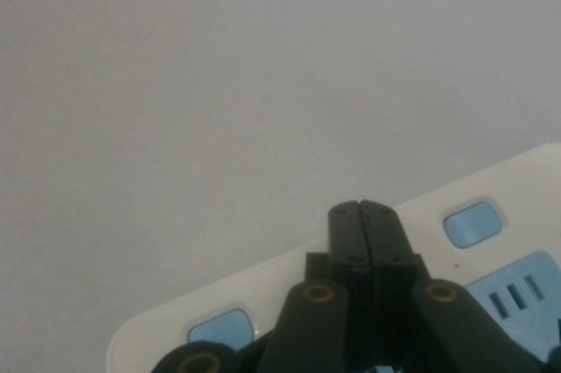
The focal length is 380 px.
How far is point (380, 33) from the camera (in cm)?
18.1
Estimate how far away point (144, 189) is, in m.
0.151
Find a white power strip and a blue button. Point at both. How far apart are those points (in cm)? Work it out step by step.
White power strip: at (535, 209), depth ~ 12.1 cm
Blue button: at (472, 225), depth ~ 11.9 cm
Difference across the image ~ 2.2 cm
Depth difference = 12.1 - 11.9 = 0.2 cm
Straight-line distance = sqrt(difference across the image**2 + depth difference**2) = sqrt(2.2**2 + 0.2**2) = 2.2 cm
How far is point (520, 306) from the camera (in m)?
0.111
